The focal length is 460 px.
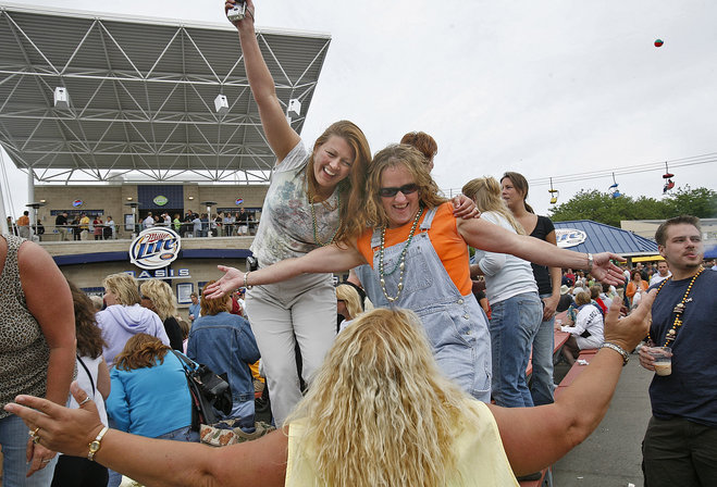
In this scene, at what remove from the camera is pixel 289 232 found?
280cm

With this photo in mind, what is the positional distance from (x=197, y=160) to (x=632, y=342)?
118 feet

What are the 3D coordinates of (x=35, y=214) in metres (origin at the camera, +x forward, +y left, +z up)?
(28.38, 19.98, 1.78)

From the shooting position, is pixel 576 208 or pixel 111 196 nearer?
pixel 111 196

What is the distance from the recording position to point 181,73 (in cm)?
2375

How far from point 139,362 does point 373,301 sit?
2278 millimetres

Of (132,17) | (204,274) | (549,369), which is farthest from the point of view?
(204,274)

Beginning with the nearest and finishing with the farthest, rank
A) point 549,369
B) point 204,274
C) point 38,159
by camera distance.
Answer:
point 549,369
point 204,274
point 38,159

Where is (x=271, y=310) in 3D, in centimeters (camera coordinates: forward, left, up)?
(282, 54, -41)

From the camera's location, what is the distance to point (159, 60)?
71.2 ft

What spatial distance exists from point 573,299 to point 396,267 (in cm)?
1024

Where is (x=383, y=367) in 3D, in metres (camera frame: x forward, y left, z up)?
(1.38, -0.08, -0.37)

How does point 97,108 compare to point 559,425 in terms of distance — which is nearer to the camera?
point 559,425

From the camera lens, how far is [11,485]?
7.18 feet

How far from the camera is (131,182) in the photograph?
34.0 m

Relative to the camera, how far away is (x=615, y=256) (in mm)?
2086

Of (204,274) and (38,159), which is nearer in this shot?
(204,274)

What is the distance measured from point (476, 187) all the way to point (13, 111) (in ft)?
103

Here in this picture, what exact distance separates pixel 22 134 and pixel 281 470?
35.1m

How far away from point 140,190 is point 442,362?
36.2m

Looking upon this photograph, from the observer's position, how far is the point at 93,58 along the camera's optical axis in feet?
71.8

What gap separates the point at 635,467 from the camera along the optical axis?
14.5 feet

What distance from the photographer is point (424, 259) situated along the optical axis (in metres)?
2.28
